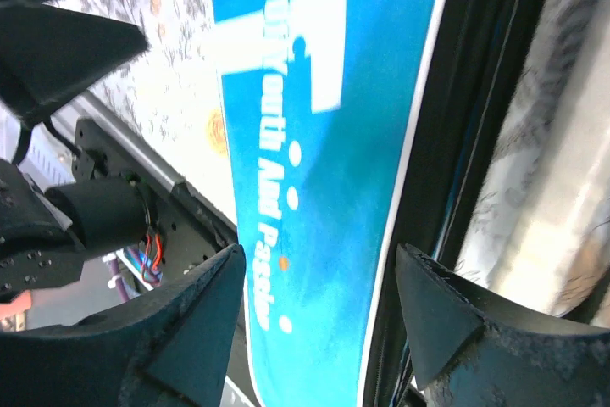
If this photo were flipped upside down, would the piping at 383,253 appear above the shiny tube at 568,170?
yes

Is the piping at 383,253's pixel column index in the image lower than the shiny tube at 568,170's?
yes

If the shiny tube at 568,170 and the piping at 383,253 were swept leftward together in the camera's view, which of the shiny tube at 568,170 or the piping at 383,253 would be at the back, liable to be bumped from behind?
the shiny tube

